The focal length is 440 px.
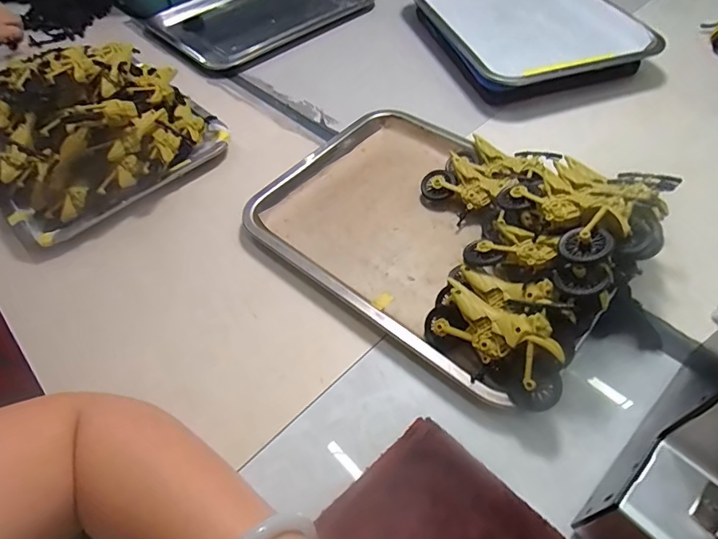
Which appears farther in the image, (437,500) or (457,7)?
(457,7)

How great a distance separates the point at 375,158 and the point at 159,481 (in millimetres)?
414

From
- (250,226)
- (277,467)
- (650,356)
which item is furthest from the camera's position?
(250,226)

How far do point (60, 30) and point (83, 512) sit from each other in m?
0.875

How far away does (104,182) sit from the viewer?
1.589 ft

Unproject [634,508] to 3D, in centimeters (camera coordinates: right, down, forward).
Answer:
(14.7, 12.8, 23.8)

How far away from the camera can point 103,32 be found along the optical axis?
0.808 metres

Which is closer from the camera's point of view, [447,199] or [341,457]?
[341,457]

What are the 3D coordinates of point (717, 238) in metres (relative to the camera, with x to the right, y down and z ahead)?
(0.360, -0.031, 0.446)

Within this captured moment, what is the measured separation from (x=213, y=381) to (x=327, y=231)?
188 mm

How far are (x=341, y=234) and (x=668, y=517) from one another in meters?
0.342

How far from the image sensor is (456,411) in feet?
1.169

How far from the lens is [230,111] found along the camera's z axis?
641mm

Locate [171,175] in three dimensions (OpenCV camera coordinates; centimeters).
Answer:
(-22.1, -11.1, 52.6)

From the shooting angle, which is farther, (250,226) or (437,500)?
(250,226)

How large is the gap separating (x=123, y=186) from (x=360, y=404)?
34.8 cm

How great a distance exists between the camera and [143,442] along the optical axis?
0.285m

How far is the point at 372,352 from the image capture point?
0.393 meters

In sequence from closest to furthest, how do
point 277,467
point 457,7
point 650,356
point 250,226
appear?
point 277,467
point 650,356
point 250,226
point 457,7

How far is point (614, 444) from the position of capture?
329 millimetres

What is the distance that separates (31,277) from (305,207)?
11.90 inches

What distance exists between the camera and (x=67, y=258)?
49.0 cm

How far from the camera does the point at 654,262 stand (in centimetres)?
42.7
